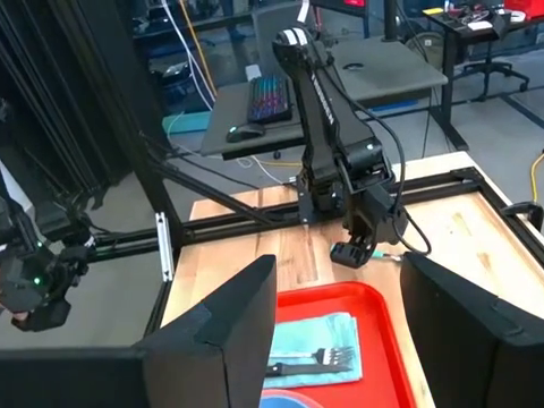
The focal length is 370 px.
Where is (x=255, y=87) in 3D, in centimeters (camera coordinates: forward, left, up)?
(148.5, 6.2, 46.6)

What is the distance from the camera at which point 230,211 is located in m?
0.960

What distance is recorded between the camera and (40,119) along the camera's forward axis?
8.509 ft

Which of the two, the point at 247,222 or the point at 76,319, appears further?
the point at 76,319

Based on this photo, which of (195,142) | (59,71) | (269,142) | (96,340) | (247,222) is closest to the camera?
(247,222)

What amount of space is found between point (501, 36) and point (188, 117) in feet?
9.277

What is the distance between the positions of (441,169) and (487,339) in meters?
0.952

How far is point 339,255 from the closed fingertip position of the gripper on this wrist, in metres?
0.547

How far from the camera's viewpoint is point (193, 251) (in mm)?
886

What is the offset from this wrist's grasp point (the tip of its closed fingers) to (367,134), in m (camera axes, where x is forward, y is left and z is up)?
(0.461, -0.131, 0.128)

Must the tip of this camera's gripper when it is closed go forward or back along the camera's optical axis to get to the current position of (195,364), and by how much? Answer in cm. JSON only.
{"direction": "back", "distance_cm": 5.9}

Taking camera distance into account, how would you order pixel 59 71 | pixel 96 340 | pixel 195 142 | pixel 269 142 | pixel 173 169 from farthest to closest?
pixel 195 142, pixel 59 71, pixel 96 340, pixel 269 142, pixel 173 169

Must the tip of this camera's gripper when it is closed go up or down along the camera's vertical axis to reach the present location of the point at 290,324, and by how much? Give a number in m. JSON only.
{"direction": "down", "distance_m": 0.192}

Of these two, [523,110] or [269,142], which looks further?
[523,110]

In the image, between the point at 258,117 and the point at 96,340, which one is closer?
the point at 258,117

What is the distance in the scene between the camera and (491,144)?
7.933 ft

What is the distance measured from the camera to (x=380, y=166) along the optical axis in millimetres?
569

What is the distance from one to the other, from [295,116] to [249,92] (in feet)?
1.075

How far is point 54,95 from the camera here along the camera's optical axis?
2.584 m

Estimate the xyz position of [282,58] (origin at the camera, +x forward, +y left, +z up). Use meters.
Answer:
(0.644, -0.020, 0.255)

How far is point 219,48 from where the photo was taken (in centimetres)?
358.3

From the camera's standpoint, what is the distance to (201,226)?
3.061 ft

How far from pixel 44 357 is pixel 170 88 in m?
4.055

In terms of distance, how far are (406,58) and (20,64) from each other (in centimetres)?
237.2

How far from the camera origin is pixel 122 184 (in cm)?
315.4

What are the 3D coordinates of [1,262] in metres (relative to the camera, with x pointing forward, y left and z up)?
(0.558, 0.386, -0.084)

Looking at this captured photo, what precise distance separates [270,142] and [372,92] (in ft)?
1.113
